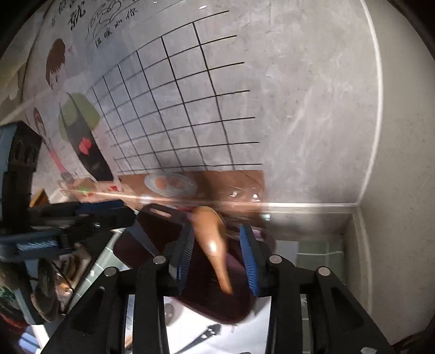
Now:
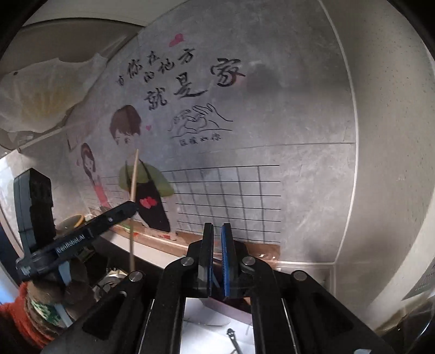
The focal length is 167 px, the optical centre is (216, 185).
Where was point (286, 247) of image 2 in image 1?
[274, 174]
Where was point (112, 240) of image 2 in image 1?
hidden
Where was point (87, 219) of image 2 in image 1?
[57, 198]
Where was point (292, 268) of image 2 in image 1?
[287, 216]
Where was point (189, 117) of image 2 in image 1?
[104, 10]
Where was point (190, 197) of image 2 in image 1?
[116, 115]
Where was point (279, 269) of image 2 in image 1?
[266, 216]
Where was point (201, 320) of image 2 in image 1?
hidden
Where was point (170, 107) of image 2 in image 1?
[87, 14]
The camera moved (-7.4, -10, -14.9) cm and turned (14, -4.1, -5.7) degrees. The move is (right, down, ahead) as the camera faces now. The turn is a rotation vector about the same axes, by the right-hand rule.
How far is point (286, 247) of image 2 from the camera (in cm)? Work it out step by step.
Same point in image 1: (274, 174)
Lens distortion: too large to triangulate
Depth by eye: about 34.6 cm
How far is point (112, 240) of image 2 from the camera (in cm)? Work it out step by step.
Same point in image 1: hidden, so can't triangulate
Depth by eye: about 69.4 cm
